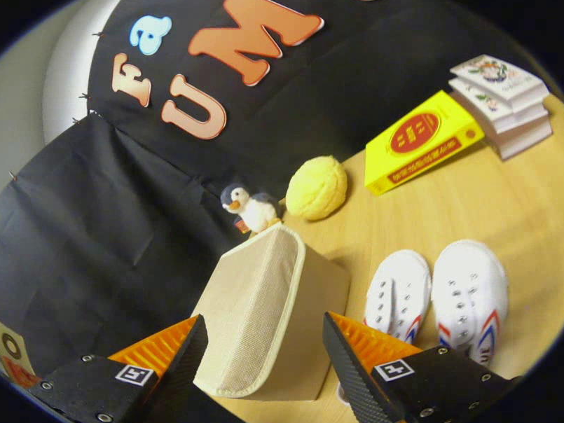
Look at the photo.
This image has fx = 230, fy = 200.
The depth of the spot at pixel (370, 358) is 3.2 in.
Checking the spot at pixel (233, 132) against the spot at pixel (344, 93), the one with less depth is the spot at pixel (344, 93).
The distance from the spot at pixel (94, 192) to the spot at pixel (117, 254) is 17.2 in.
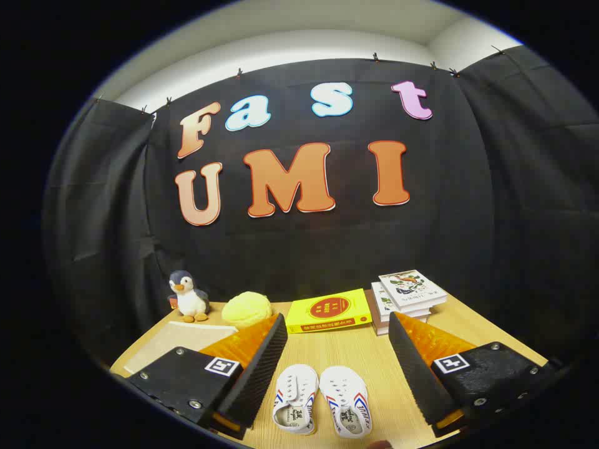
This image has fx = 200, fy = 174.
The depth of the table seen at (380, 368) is 11.5 in.
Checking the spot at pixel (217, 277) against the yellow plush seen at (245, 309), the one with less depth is the yellow plush seen at (245, 309).
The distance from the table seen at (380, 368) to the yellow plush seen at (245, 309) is 15.5 in.
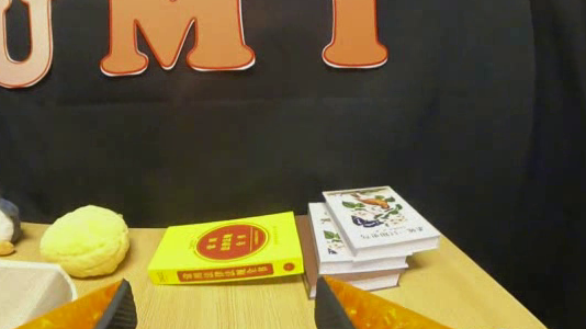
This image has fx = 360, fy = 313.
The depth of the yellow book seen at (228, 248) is 21.1 in.
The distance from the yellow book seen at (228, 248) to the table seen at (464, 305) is 14.6 in.
